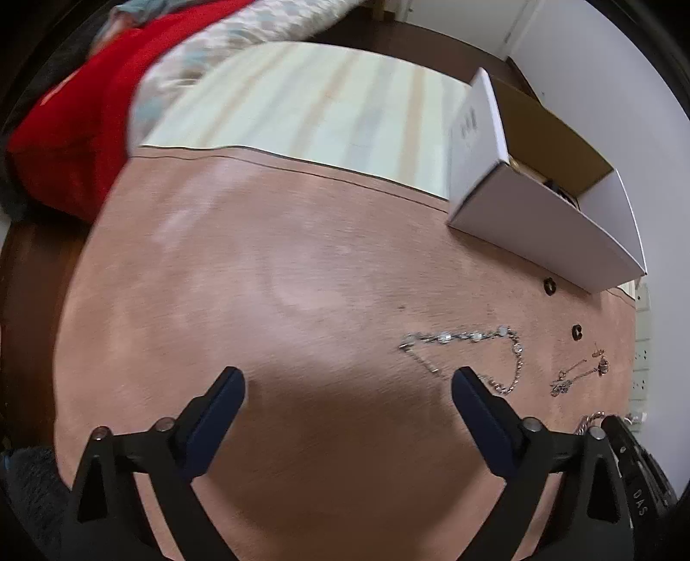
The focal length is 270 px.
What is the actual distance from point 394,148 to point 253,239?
0.412 ft

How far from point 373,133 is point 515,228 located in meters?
0.128

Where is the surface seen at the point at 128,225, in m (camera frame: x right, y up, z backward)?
(-0.163, 0.050, -0.142)

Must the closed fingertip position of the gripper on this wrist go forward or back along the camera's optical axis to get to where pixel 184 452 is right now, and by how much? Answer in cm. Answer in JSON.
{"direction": "back", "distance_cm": 7.4}

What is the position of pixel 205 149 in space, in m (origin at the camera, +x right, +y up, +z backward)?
(-0.111, 0.112, -0.163)

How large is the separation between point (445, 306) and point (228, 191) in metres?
0.160

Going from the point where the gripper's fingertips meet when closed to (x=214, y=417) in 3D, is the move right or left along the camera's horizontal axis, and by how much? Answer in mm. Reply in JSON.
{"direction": "left", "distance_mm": 49}

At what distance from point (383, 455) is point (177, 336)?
0.137 meters

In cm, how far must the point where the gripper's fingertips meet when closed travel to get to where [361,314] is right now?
2.9

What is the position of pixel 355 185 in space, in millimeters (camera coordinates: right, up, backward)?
(6, 72, -167)

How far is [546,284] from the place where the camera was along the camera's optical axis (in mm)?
167

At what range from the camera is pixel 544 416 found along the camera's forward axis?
5.62 inches

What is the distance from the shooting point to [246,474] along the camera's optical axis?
0.117 metres

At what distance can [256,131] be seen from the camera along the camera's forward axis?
0.172m

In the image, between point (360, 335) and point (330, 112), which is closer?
point (360, 335)

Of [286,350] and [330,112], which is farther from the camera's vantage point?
[330,112]

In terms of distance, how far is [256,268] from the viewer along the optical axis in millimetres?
147

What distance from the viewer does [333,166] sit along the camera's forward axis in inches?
6.67

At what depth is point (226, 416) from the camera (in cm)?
9.1

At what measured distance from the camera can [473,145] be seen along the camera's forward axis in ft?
0.446

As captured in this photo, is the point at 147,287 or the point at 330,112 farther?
the point at 330,112

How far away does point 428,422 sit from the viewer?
136 mm

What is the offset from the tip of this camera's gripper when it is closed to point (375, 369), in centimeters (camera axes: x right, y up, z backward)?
(1.6, -0.7, -1.0)

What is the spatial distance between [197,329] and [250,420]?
60 millimetres

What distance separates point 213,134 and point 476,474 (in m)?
0.319
